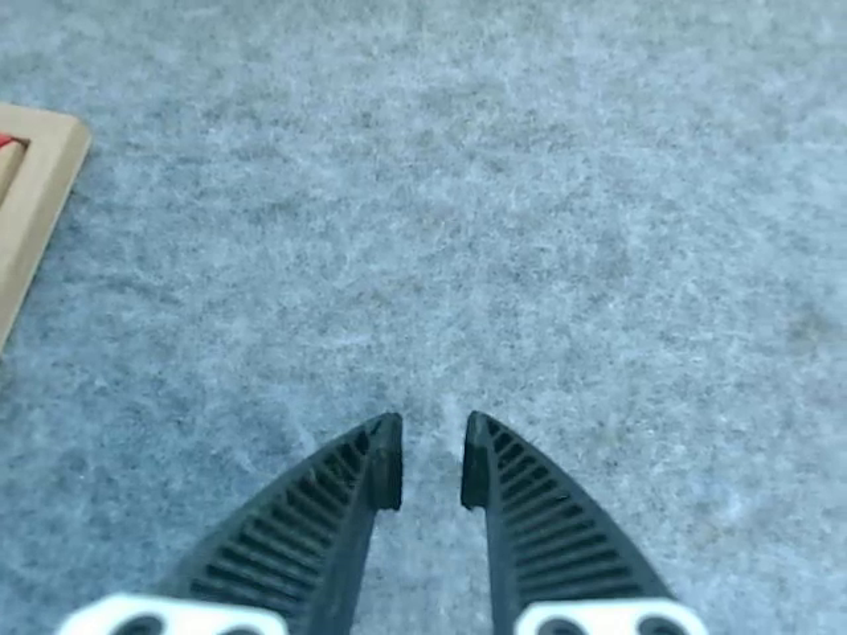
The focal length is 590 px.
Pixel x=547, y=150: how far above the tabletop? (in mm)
0

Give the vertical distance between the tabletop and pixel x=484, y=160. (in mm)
0

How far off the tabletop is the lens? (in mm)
157

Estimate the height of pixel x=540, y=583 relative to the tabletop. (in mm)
67

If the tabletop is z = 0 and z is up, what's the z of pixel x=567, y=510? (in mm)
57

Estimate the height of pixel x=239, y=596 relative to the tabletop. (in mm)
71

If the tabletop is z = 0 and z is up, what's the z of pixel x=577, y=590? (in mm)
69

